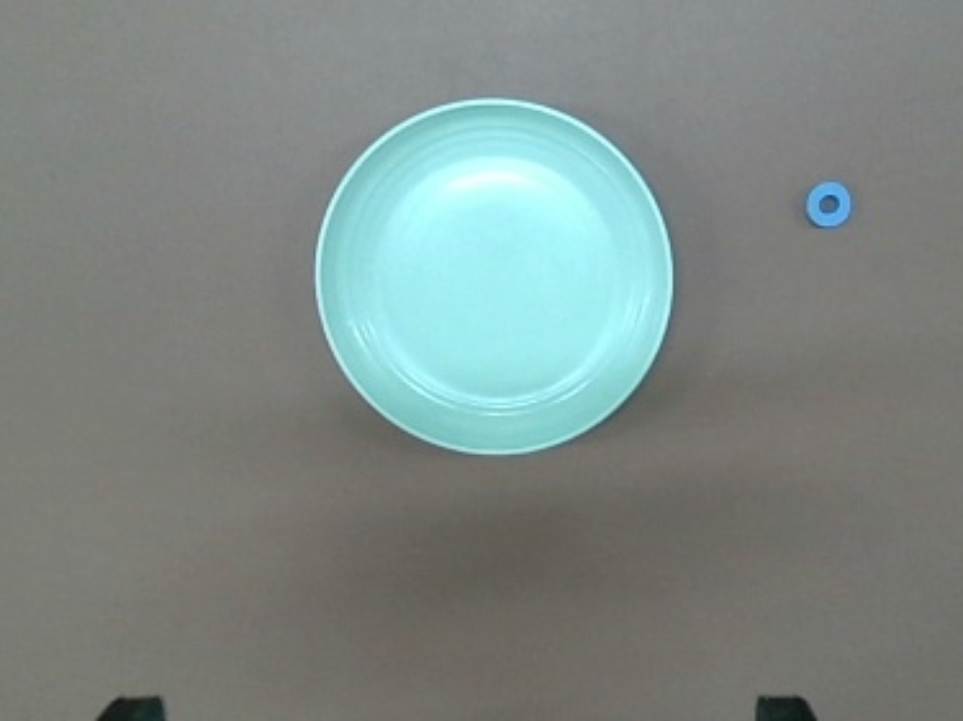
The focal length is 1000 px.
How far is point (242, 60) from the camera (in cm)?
55.7
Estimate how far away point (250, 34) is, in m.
0.554
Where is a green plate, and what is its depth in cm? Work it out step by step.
Position in the image: (494, 273)
Edges: (317, 277), (671, 277)
Span in pixels = 671 - 317 = 354 px
Physical span ≈ 19.7 cm
Depth = focal length * physical span / span in pixels = 1000 * 19.7 / 354 = 55.6 cm
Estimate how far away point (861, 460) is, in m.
0.588
